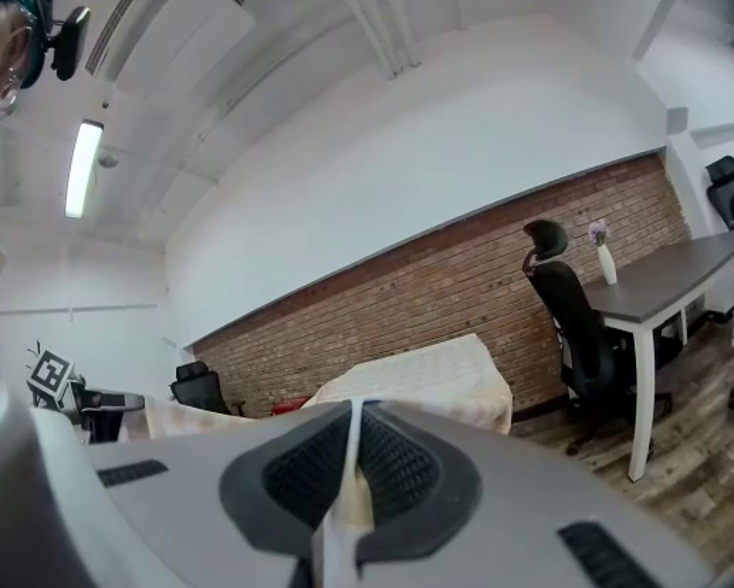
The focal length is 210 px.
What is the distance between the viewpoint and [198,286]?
2.23 m

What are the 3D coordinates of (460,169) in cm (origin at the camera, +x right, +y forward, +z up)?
(59.5, 119.3, 78.5)

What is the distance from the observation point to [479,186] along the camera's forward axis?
116.2 centimetres

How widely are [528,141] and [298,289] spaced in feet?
6.41

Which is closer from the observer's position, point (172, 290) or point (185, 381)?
point (185, 381)

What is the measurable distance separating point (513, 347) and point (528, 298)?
325 millimetres

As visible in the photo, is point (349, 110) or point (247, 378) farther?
point (247, 378)

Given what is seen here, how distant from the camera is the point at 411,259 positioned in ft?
4.79

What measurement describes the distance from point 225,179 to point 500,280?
113.67 inches

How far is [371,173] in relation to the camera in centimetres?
140.5

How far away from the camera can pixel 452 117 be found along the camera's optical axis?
1183 millimetres

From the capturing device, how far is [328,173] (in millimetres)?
1527

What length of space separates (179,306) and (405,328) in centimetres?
312.6

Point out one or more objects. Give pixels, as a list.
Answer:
- draped table (425, 374)

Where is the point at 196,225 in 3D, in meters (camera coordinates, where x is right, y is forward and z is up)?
(-2.199, 2.253, 0.910)

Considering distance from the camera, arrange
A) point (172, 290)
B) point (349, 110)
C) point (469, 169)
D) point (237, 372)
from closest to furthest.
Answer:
point (469, 169), point (349, 110), point (237, 372), point (172, 290)

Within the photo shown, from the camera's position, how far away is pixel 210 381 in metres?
1.90

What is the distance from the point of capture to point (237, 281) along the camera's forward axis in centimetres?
192.4
